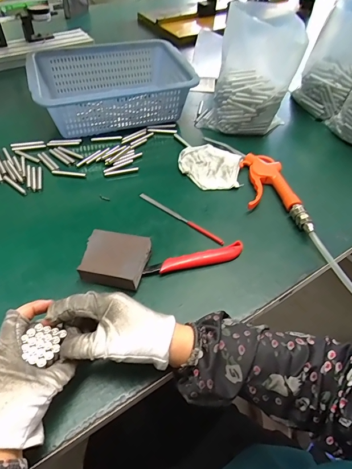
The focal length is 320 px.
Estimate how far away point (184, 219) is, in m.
0.48
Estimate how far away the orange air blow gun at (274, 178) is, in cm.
51.5
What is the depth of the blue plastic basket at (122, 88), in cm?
66.0
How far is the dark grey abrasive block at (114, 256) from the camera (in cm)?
41.8
